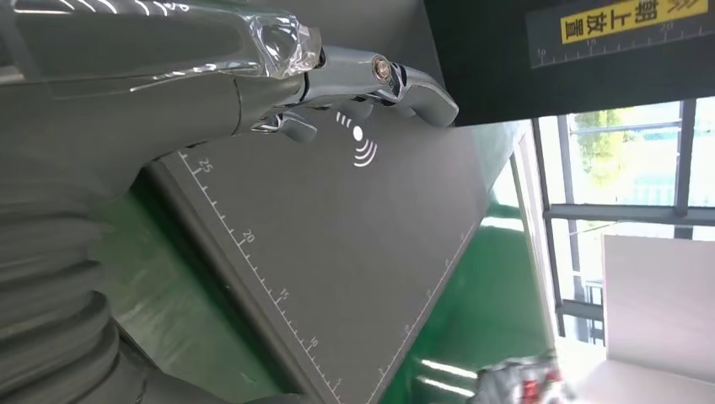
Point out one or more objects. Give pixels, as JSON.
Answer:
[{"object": "black post", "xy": [573, 59]}, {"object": "yellow label", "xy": [627, 18]}, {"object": "dark scanner plate", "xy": [337, 279]}, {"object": "package", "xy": [526, 388]}, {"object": "green belt", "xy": [472, 320]}]

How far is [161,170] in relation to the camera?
159mm

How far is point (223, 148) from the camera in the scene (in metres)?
0.177

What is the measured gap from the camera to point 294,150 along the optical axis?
0.688 ft
